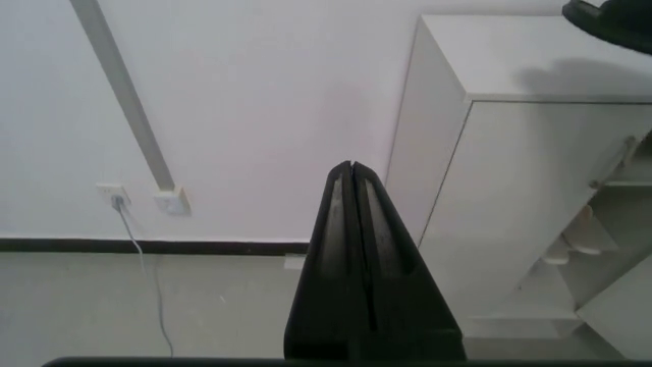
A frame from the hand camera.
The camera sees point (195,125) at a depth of 0.748 m.
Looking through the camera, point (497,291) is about 0.749 m away.
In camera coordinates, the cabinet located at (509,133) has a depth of 0.416 m.
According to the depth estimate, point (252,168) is 0.840 m from the camera.
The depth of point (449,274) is 0.677 m.
